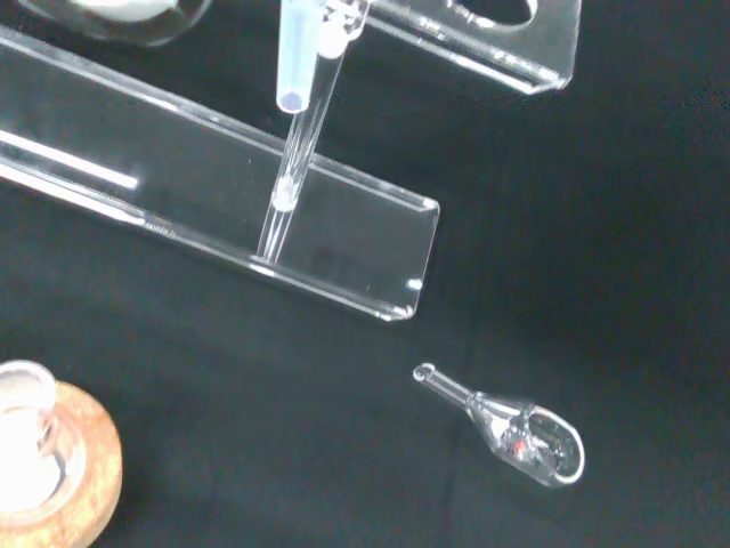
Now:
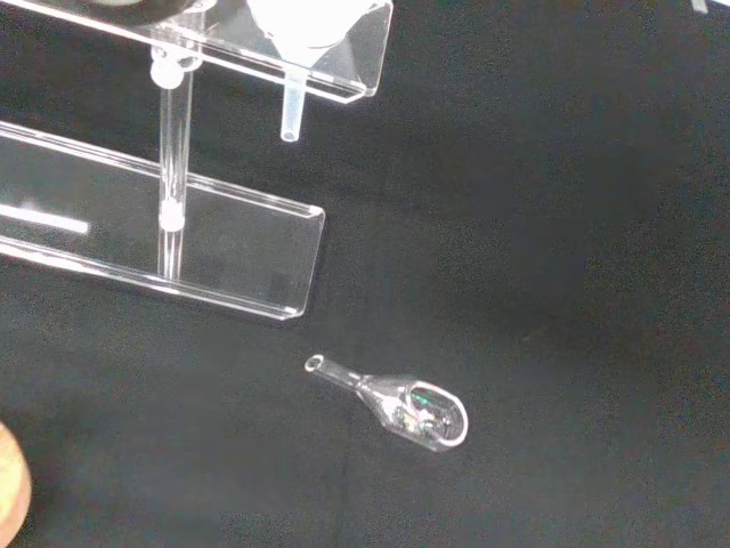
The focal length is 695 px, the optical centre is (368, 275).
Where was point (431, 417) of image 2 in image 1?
[544, 447]
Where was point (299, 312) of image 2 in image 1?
[408, 314]
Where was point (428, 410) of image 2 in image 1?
[540, 438]
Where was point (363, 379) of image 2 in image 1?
[475, 396]
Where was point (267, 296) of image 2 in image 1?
[374, 292]
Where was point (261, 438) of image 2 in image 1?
[362, 450]
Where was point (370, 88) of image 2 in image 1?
[561, 79]
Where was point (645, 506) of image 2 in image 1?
out of view
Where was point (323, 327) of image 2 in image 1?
[431, 333]
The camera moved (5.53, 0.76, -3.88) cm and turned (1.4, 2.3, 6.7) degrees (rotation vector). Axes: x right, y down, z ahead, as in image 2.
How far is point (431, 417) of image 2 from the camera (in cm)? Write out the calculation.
Same point in image 1: (544, 447)
Lens distortion: small
Without the rotation = (544, 447) rotated by (-1.4, -2.3, -6.7) degrees = (535, 443)
Shift in x = 535 - 431 = 104 px
Pixels from centre = 535 - 368 = 167 px
Depth = (focal length · move right - pixels from centre · move ahead) / shift = (695 · 5.53 - 167 · (-3.88)) / 104 = (3843.35 - (-647.96)) / 104 = 4491.31 / 104 = 43.2 cm
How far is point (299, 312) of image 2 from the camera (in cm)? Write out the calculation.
Same point in image 1: (408, 314)
Lens distortion: small
Without the rotation = (408, 314) rotated by (-1.4, -2.3, -6.7) degrees = (385, 328)
Shift in x = 385 - 299 = 86 px
Pixels from centre = 385 - 368 = 17 px
Depth = (focal length · move right - pixels from centre · move ahead) / shift = (695 · 5.53 - 17 · (-3.88)) / 86 = (3843.35 - (-65.96)) / 86 = 3909.31 / 86 = 45.5 cm
